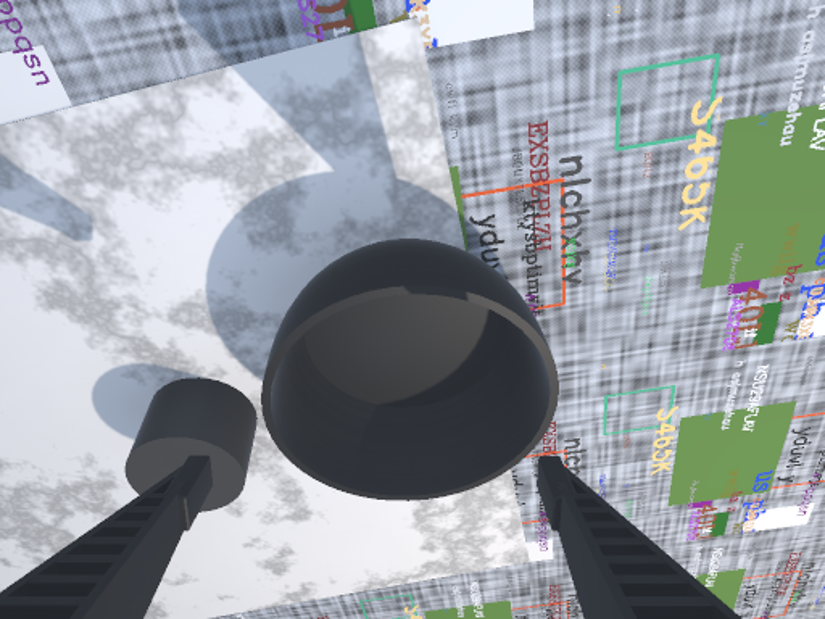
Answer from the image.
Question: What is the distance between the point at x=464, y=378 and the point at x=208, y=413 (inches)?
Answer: 4 inches

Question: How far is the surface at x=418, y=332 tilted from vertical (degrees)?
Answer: 90 degrees

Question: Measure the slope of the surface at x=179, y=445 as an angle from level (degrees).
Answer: 1 degree

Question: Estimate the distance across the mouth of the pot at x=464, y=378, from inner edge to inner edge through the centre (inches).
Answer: 4 inches

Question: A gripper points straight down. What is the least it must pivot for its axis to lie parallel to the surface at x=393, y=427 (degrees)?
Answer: 18 degrees

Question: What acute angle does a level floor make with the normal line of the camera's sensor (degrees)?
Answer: 54 degrees

